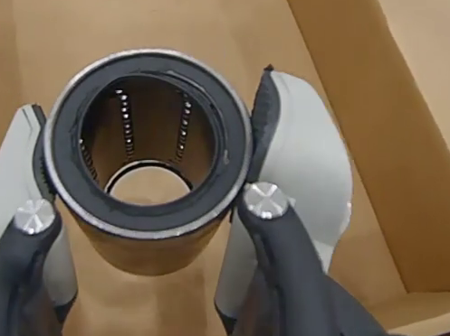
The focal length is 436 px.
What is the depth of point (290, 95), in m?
0.108
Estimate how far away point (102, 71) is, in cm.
11.4
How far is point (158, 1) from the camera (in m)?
0.292
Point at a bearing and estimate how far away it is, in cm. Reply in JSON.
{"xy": [144, 217], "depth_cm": 9.7}
